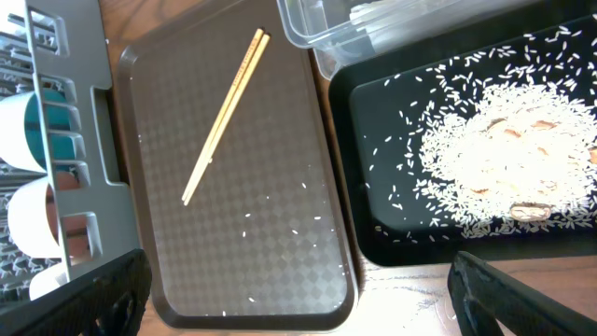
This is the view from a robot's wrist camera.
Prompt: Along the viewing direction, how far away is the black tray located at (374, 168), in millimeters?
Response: 311

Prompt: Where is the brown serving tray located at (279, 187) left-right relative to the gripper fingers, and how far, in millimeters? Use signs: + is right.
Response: -20

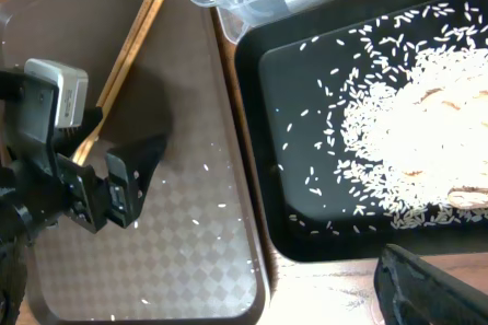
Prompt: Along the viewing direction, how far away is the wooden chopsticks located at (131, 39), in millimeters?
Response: 368

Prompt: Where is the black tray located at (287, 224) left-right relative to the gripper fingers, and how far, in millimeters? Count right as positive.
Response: 79

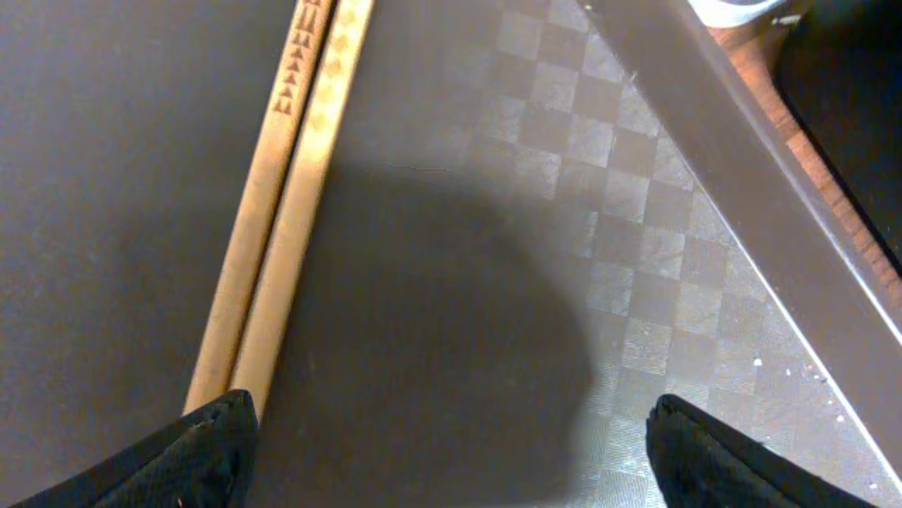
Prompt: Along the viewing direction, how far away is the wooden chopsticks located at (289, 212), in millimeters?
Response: 109

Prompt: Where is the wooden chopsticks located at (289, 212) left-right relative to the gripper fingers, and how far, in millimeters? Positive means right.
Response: -39

